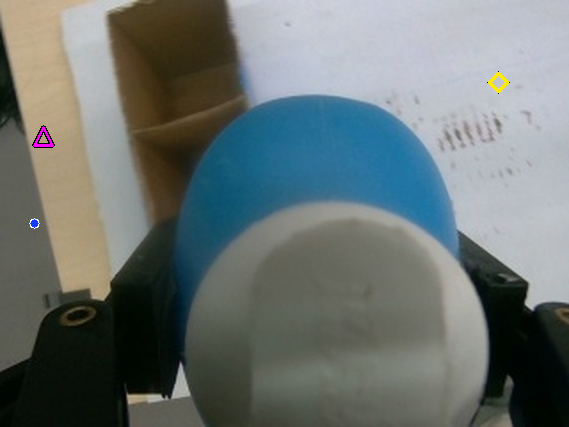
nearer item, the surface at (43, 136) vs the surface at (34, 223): the surface at (43, 136)
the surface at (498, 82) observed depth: 45.0 centimeters
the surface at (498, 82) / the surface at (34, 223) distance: 127.1 centimeters
